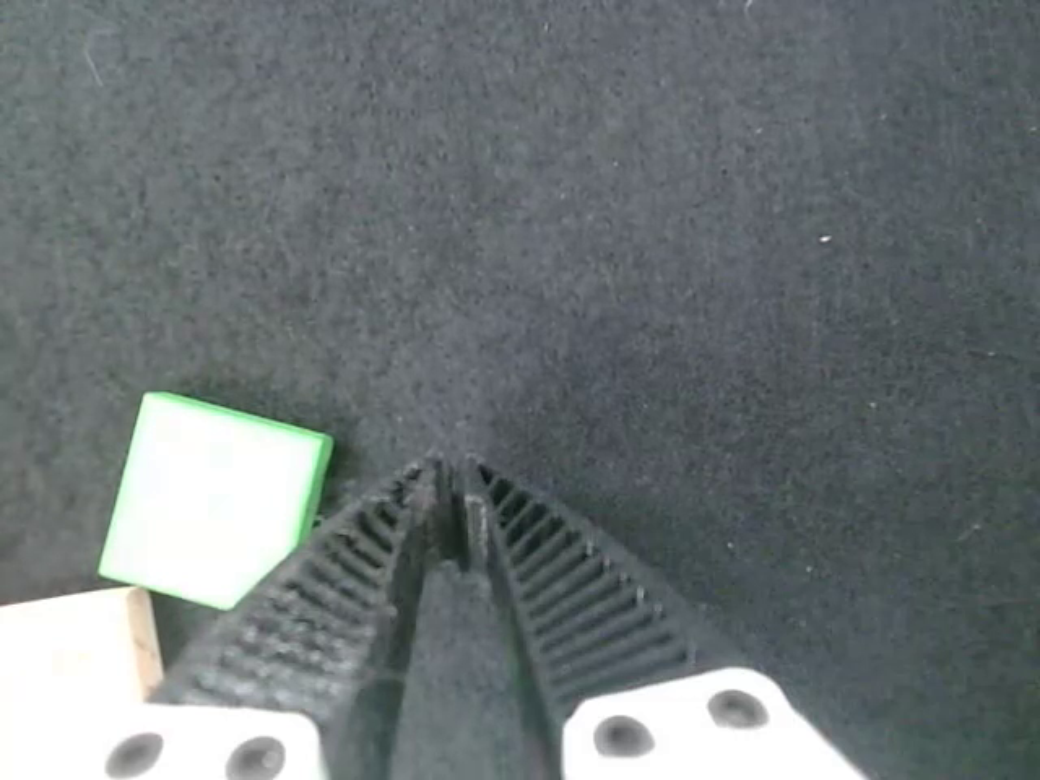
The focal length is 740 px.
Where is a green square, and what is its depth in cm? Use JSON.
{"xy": [213, 496], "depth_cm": 13.7}
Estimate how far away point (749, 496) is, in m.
0.138
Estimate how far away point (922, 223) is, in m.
0.137
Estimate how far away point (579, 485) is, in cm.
14.1
